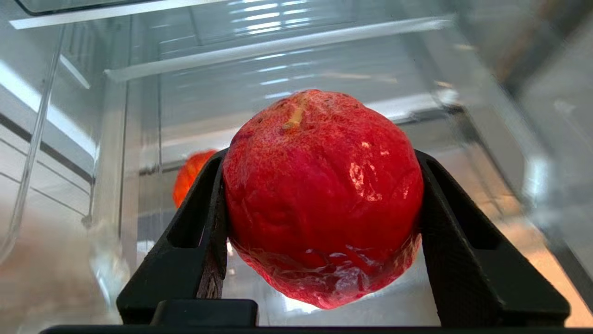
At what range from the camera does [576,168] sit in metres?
0.283

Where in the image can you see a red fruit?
(322,195)

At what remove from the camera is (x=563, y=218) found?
1.004 ft

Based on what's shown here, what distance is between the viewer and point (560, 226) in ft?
1.017
